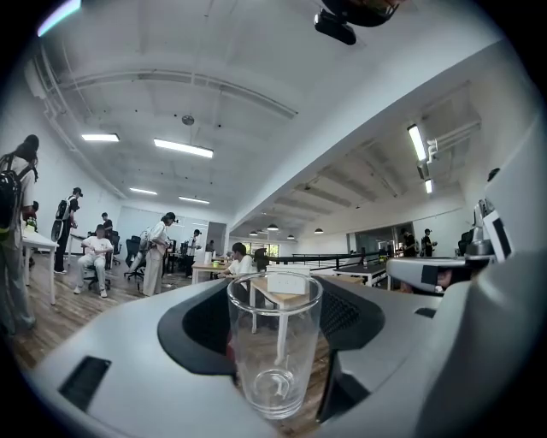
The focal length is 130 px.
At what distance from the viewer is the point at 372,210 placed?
578.5 centimetres

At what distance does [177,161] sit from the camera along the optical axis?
11.555 ft

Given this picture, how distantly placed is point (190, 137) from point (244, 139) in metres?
1.445

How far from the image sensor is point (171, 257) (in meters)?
4.418

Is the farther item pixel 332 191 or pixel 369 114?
pixel 332 191

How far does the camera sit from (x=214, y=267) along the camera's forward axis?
207.7 centimetres

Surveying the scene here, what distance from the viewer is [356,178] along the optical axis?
4172 millimetres

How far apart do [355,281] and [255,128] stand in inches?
130.85

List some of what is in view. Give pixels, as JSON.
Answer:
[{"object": "clear glass cup", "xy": [274, 343]}]

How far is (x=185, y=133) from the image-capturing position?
254.2 cm

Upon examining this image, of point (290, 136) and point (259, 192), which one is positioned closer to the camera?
point (290, 136)

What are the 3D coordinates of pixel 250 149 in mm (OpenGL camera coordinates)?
(-576, 1827, -3227)

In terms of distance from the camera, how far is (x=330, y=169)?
153.83 inches

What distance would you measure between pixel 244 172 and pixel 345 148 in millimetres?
3637

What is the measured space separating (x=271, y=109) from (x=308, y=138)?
3.339ft

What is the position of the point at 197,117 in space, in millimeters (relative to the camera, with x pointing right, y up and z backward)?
(-1634, 2162, -2159)

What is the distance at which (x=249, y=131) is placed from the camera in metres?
2.649

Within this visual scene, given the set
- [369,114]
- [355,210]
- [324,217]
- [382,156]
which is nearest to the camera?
[369,114]
